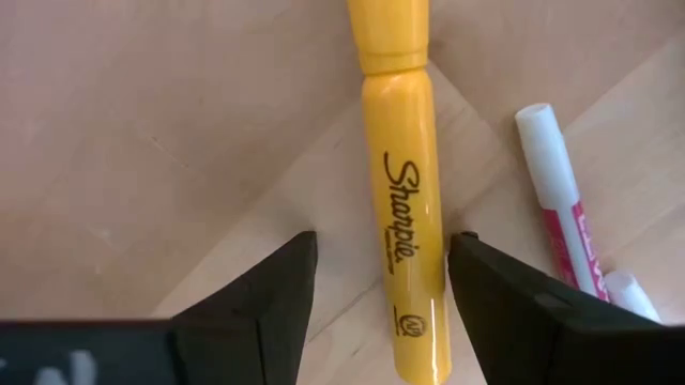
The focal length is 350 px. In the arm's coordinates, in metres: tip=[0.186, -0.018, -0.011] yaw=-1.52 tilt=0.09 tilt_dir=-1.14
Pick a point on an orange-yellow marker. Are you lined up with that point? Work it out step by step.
Orange-yellow marker: pixel (407, 203)
Going straight down, the gripper lands at: (374, 249)
Error right in the picture ≈ 0.004 m
Error up in the picture ≈ 0.023 m
Picture right, in the arm's axes = (cos(yaw), sin(yaw)) = (cos(-1.52), sin(-1.52)) = (0.051, -0.999)
Picture up, in the arm's axes = (-sin(yaw), cos(yaw)) = (0.999, 0.051)
Move = error right * picture right + error up * picture up = 0.004 * (0.051, -0.999) + 0.023 * (0.999, 0.051) = (0.023, -0.003) m
New position = tip + move = (0.186, -0.018) + (0.023, -0.003) = (0.209, -0.021) m
Length of the move = sqrt(0.023^2 + (-0.003)^2) = 0.023 m
Lined up (within 0.02 m)? 0.023 >= 0.02, so no
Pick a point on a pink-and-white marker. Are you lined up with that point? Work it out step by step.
Pink-and-white marker: pixel (562, 203)
Going straight down, the gripper lands at: (374, 249)
Error right in the picture ≈ 0.048 m
Error up in the picture ≈ 0.020 m
Picture right, in the arm's axes = (cos(yaw), sin(yaw)) = (cos(-1.52), sin(-1.52)) = (0.051, -0.999)
Picture up, in the arm's axes = (-sin(yaw), cos(yaw)) = (0.999, 0.051)
Move = error right * picture right + error up * picture up = 0.048 * (0.051, -0.999) + 0.020 * (0.999, 0.051) = (0.022, -0.047) m
New position = tip + move = (0.186, -0.018) + (0.022, -0.047) = (0.208, -0.065) m
Length of the move = sqrt(0.022^2 + (-0.047)^2) = 0.052 m
Lined up (within 0.02 m)? 0.052 >= 0.02, so no
